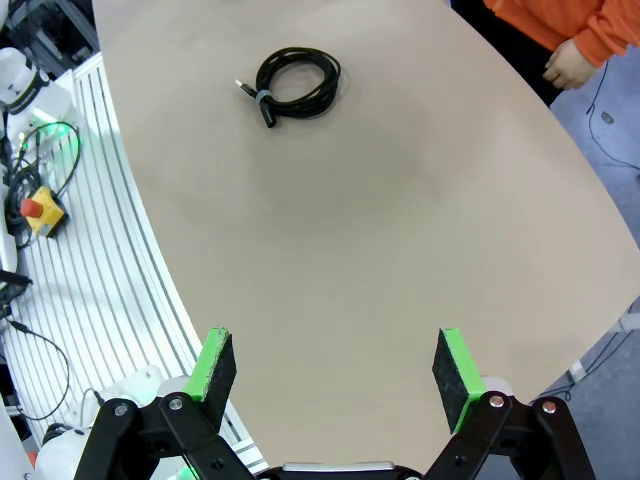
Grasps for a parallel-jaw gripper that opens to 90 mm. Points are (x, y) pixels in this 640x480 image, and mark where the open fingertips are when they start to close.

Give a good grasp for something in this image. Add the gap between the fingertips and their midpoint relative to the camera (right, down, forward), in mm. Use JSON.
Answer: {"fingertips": [[253, 112], [278, 95]], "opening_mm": 44, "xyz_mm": [-80, -203, 485]}

